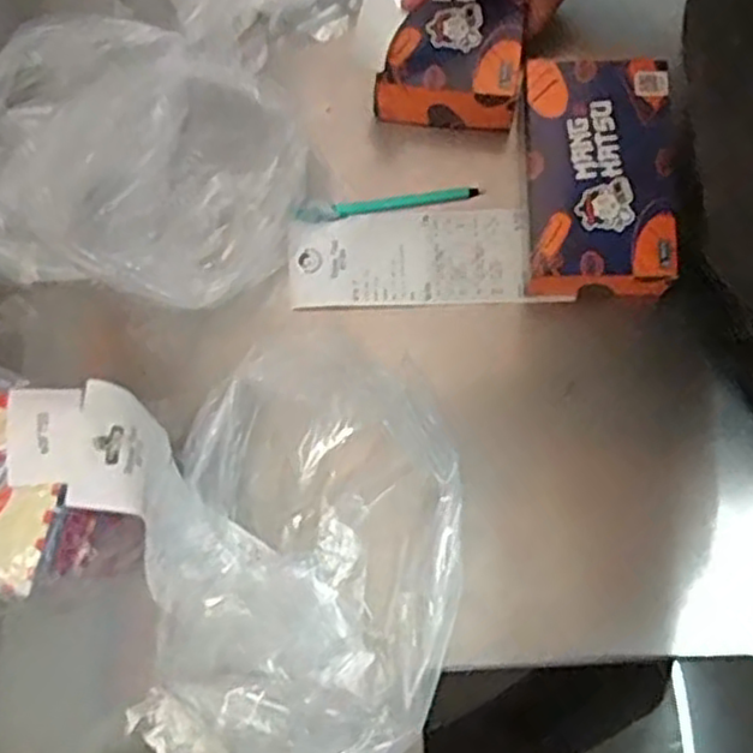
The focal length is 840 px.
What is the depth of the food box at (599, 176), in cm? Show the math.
Opposite edges: (608, 60), (616, 295)
Actual size ≈ 18.6 cm
Apparent size = √((616 − 608)² + (295 − 60)²) = 235 px
Distance from the camera = focal length × actual size ÷ apparent size = 840 × 18.6 ÷ 235 = 66.5 cm
